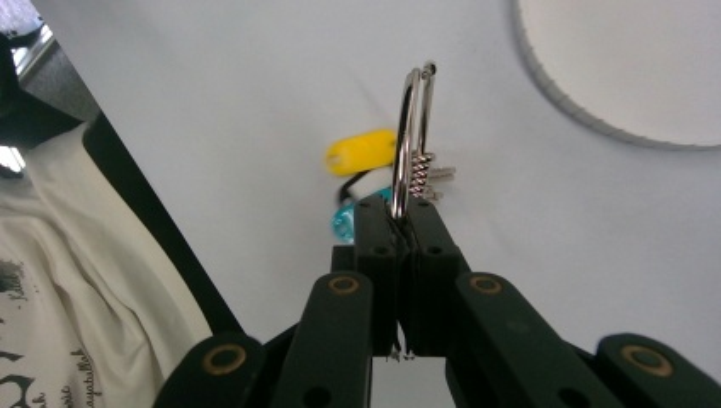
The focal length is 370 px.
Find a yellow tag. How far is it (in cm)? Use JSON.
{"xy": [363, 152], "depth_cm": 21.9}
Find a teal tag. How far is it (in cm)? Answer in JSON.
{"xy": [344, 225], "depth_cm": 22.6}
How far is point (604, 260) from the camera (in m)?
0.194
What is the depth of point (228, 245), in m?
0.253
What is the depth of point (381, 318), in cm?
8.1
